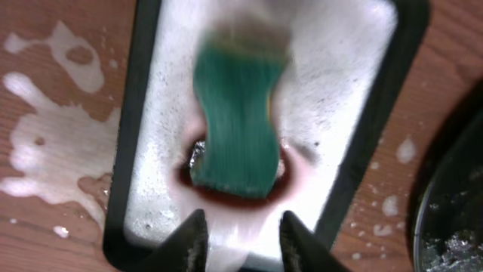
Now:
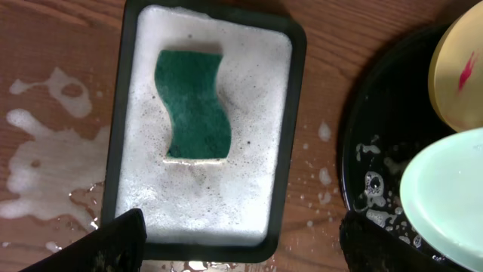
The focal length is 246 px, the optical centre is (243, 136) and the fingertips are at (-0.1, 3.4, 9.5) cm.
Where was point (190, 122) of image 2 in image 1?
[228, 137]
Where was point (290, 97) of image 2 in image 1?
[376, 105]
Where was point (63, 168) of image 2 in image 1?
[70, 151]
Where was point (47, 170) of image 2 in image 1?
[52, 150]
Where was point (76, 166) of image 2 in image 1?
[85, 150]
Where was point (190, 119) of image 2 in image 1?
[229, 133]
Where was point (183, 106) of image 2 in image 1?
[223, 114]
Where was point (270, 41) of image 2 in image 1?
[366, 15]
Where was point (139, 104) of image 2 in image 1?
[163, 87]
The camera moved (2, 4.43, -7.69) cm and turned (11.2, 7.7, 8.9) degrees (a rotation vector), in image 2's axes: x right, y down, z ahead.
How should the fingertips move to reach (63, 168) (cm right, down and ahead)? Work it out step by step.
Match in image 1: (70, 151)
Lens distortion: small
Without the rotation = (70, 151) rotated by (-11.2, -7.7, -8.9) degrees = (15, 240)
Shift in y = 240 − 168 = 72 px
Pixels from centre = 240 − 136 = 104 px
Depth = (focal length × move down − pixels from centre × move ahead) / shift = (246 × 4.43 − 104 × (-7.69)) / 72 = (1089.78 − (-799.76)) / 72 = 1889.54 / 72 = 26.2 cm
Right of the camera ≈ -19.5 cm
Down from the camera ≈ 3.5 cm
Offset = (right, down, depth) − fingertips = (-19.5, 3.5, 26.2) − (-0.1, 3.4, 9.5) = (-19.4, 0.1, 16.7) cm
Between the fingers? no
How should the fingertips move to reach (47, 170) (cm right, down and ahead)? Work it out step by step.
Match in image 1: (52, 150)
Lens distortion: small
Without the rotation = (52, 150) rotated by (-11.2, -7.7, -8.9) degrees = (-9, 243)
Shift in y = 243 − 170 = 73 px
Pixels from centre = 243 − 136 = 107 px
Depth = (focal length × move down − pixels from centre × move ahead) / shift = (246 × 4.43 − 107 × (-7.69)) / 73 = (1089.78 − (-822.83)) / 73 = 1912.61 / 73 = 26.2 cm
Right of the camera ≈ -21.3 cm
Down from the camera ≈ 3.7 cm
Offset = (right, down, depth) − fingertips = (-21.3, 3.7, 26.2) − (-0.1, 3.4, 9.5) = (-21.2, 0.3, 16.7) cm
Between the fingers? no
